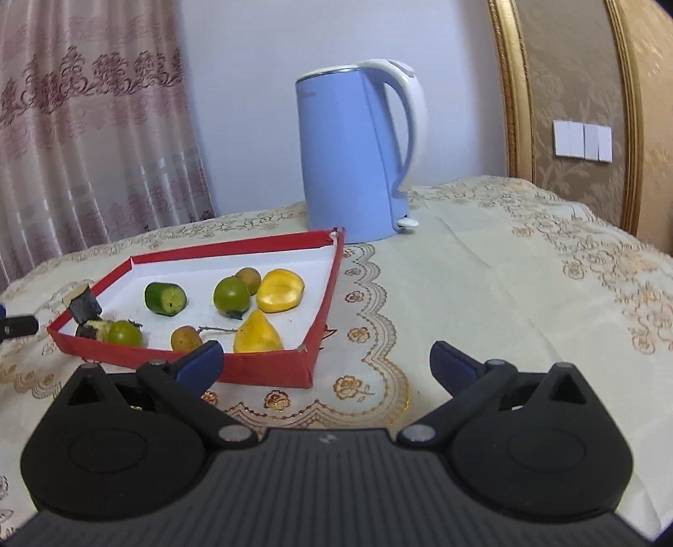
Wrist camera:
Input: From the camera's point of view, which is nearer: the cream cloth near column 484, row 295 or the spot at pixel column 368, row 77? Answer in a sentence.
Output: The cream cloth near column 484, row 295 is closer.
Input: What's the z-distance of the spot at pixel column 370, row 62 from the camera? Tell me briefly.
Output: Somewhere near 31.4 cm.
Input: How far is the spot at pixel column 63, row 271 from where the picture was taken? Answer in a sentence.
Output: The camera is 52.8 cm from the spot at pixel column 63, row 271.
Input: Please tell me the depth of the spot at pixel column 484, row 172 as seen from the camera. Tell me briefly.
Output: Roughly 83.6 cm from the viewpoint.
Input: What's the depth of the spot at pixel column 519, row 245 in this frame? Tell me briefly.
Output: Approximately 32.3 cm.
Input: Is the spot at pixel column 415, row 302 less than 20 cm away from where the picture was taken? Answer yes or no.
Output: no
